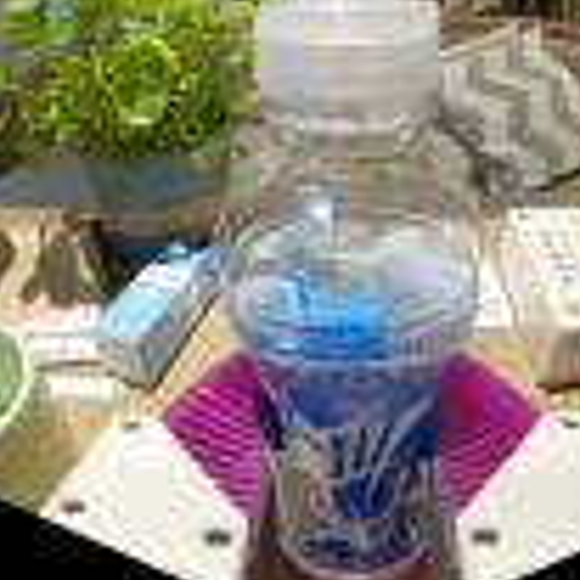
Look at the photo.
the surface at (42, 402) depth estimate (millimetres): 217
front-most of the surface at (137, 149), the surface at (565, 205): surface at (137, 149)
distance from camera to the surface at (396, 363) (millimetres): 97
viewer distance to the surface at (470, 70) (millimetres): 1061
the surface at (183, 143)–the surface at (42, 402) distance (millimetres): 217
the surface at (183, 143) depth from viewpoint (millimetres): 348
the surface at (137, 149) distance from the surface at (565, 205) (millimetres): 882
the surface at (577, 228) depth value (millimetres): 340
